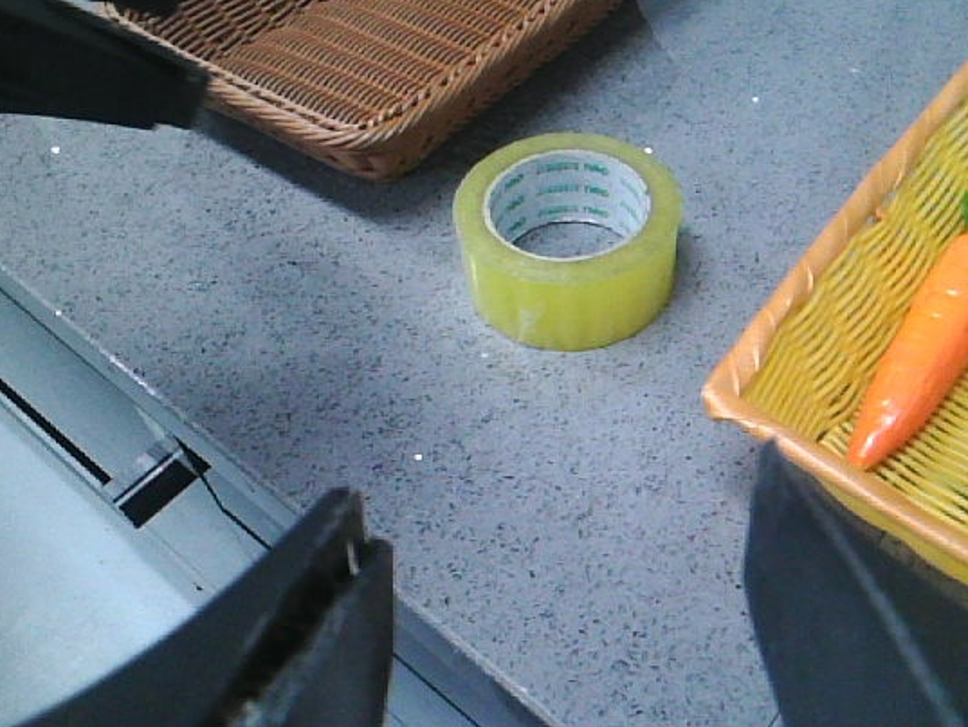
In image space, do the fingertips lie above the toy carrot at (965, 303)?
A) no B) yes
A) no
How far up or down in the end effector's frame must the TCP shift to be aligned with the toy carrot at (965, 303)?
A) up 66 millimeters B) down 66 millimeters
B) down 66 millimeters
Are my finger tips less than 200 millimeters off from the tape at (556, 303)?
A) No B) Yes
A) No
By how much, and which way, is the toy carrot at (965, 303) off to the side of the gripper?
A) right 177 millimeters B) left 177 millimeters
A) right 177 millimeters
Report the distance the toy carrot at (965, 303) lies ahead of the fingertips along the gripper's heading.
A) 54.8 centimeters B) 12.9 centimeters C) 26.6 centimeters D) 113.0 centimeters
C) 26.6 centimeters
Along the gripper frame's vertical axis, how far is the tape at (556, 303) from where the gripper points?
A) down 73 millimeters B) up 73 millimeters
A) down 73 millimeters
